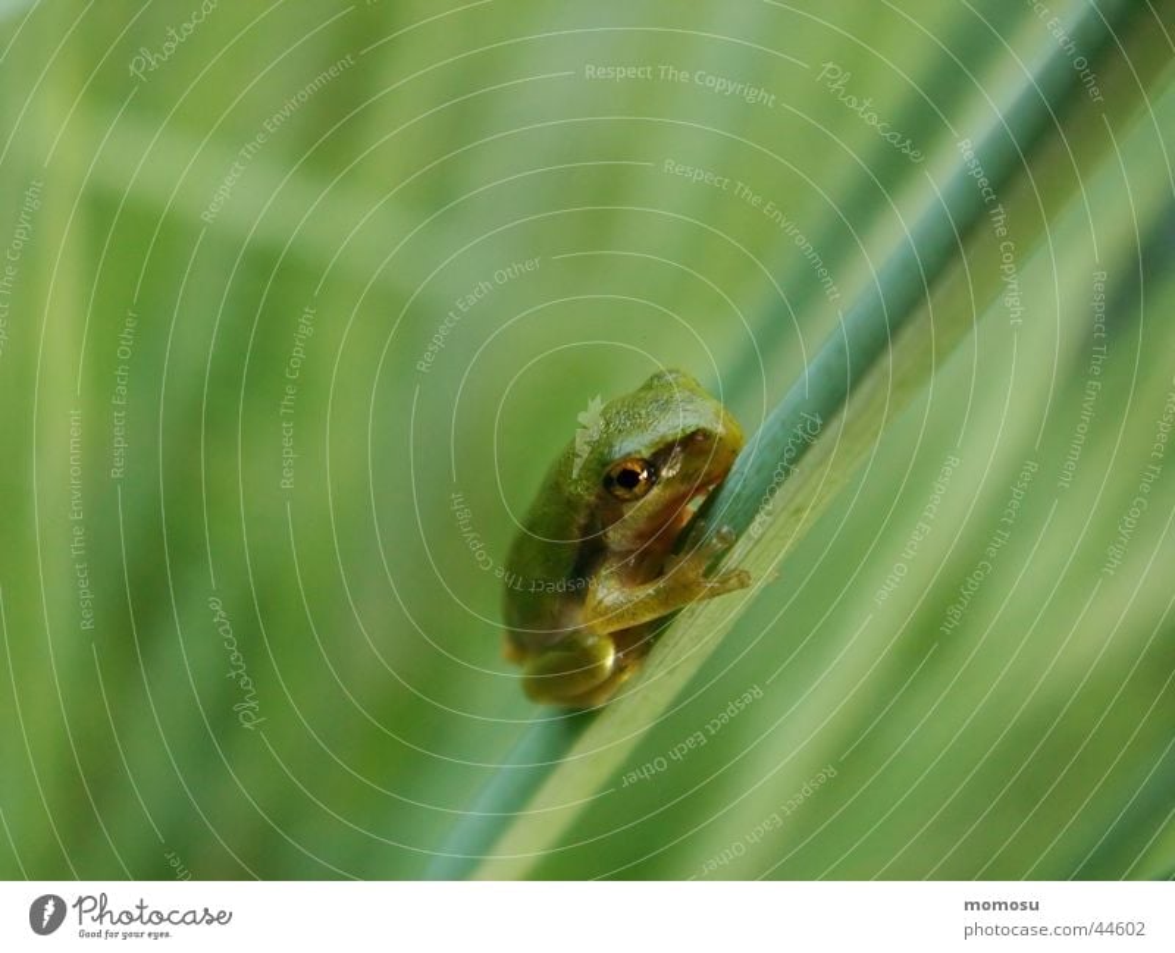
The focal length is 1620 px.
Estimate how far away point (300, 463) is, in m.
0.09
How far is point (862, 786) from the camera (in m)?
0.09
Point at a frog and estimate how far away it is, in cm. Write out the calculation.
Pixel: (619, 539)
Endpoints: (539, 701), (695, 381)
Apparent size = sqrt((695 - 539)^2 + (701 - 381)^2) = 356 px
Real size ≈ 2.0 cm
Depth = focal length * real size / apparent size = 1620 * 2.0 / 356 = 9.1 cm
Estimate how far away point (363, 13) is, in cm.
9.1
